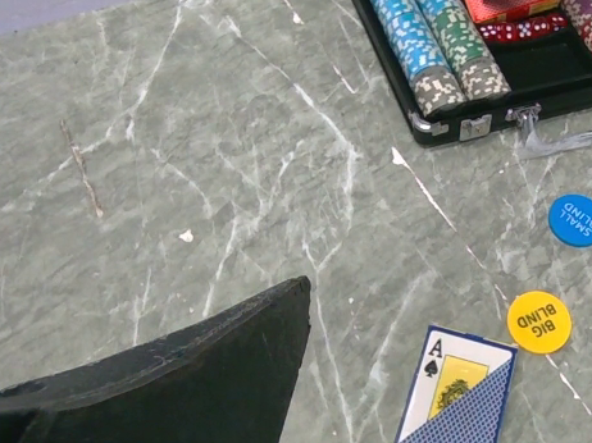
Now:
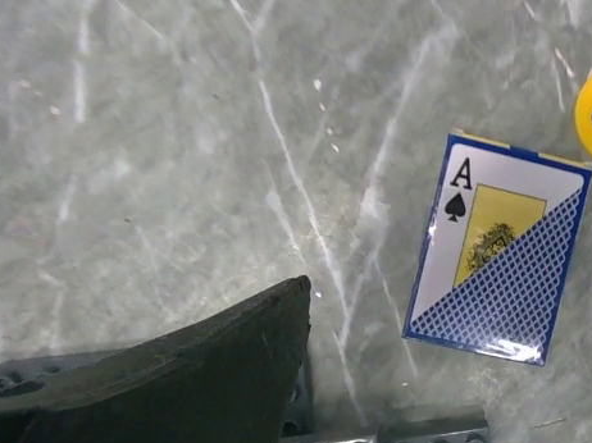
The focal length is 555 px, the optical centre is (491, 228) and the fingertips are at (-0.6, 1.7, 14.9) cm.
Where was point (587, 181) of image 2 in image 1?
[514, 355]
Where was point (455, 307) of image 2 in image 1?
[428, 434]
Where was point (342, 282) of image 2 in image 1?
[352, 424]
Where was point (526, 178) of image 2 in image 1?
[476, 352]
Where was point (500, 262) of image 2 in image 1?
[459, 404]
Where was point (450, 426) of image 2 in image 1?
out of view
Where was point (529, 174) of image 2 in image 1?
[478, 350]
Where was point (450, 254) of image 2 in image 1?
[426, 398]
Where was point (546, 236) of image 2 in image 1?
[489, 388]
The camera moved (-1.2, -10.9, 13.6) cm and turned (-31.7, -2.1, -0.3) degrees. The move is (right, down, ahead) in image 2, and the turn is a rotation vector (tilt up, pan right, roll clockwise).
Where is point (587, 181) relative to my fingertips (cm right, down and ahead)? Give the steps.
Match in image 1: (514, 355)
Lens distortion: small
Without the rotation = (514, 355) rotated by (31.7, 2.1, 0.3) degrees = (536, 39)
Parallax in y = 39 − 181 = -142 px
Pixels from centre = 39 − 228 = -189 px
Depth = (focal length × move down − pixels from centre × move ahead) ÷ parallax = (555 × (-10.9) − (-189) × 13.6) ÷ (-142) = (-6049.5 − (-2570.4)) ÷ (-142) = -3479.1 ÷ (-142) = 24.5 cm
Right of the camera = (x − centre x) × depth ÷ focal length = (587 − 491) × 24.5 ÷ 555 = 4.2 cm
Down from the camera = (y − centre y) × depth ÷ focal length = (181 − 228) × 24.5 ÷ 555 = -2.1 cm
Offset = (right, down, depth) − fingertips = (4.2, -2.1, 24.5) − (-0.6, 1.7, 14.9) = (4.8, -3.8, 9.6) cm
If I closed now, would that point be between the fingertips? no
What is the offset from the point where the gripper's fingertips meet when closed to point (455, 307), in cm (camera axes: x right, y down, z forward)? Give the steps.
Match in image 1: (428, 434)
Lens distortion: small
Without the rotation = (428, 434) rotated by (31.7, 2.1, 0.3) degrees = (451, 116)
Parallax in y = 116 − 307 = -191 px
Pixels from centre = 116 − 228 = -112 px
Depth = (focal length × move down − pixels from centre × move ahead) ÷ parallax = (555 × (-10.9) − (-112) × 13.6) ÷ (-191) = (-6049.5 − (-1523.2)) ÷ (-191) = -4526.3 ÷ (-191) = 23.7 cm
Right of the camera = (x − centre x) × depth ÷ focal length = (455 − 491) × 23.7 ÷ 555 = -1.5 cm
Down from the camera = (y − centre y) × depth ÷ focal length = (307 − 228) × 23.7 ÷ 555 = 3.4 cm
Offset = (right, down, depth) − fingertips = (-1.5, 3.4, 23.7) − (-0.6, 1.7, 14.9) = (-0.9, 1.7, 8.8) cm
If I closed now, would that point be between the fingertips? no
